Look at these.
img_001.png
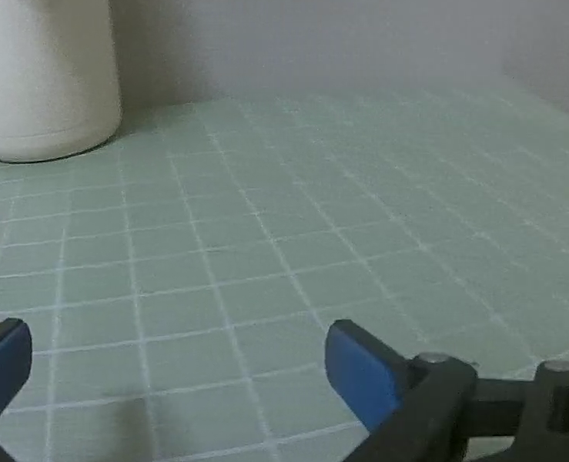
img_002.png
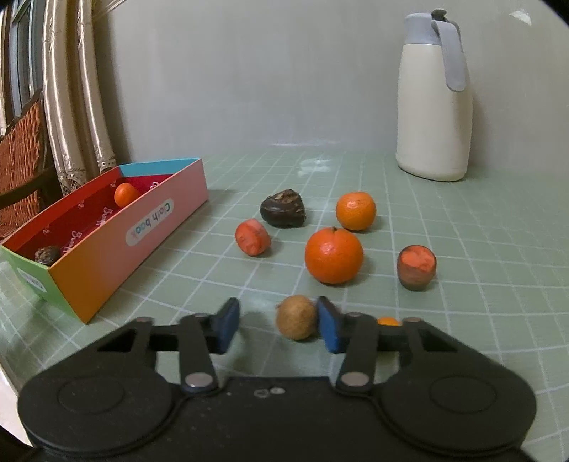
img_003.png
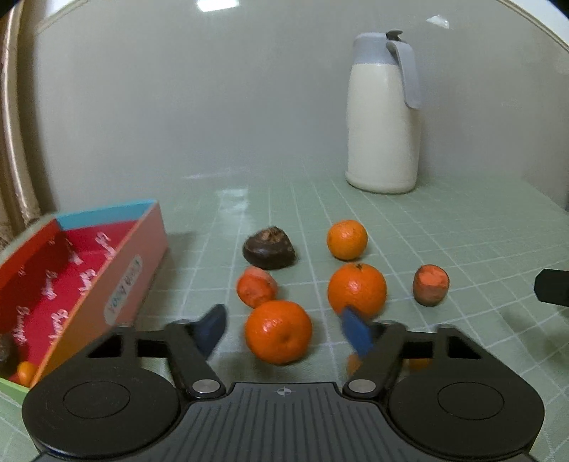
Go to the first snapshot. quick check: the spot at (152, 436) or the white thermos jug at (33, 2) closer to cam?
The spot at (152, 436).

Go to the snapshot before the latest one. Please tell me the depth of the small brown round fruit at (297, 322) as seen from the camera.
13.6 centimetres.

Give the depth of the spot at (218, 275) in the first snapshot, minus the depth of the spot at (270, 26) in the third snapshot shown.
-9.5 centimetres.

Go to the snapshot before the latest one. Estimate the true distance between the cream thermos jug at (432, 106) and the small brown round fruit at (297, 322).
33.8 centimetres.

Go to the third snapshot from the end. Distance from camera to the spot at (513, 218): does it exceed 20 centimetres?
Yes.

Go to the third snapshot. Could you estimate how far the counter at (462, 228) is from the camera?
28.8 centimetres.

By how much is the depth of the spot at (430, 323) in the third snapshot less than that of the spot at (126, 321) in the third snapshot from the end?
7.1 centimetres.

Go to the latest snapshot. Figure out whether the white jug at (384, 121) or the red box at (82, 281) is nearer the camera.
The red box.

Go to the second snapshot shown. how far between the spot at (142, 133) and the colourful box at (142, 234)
56.3 centimetres.

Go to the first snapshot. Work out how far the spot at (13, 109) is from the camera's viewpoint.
37.8 centimetres.

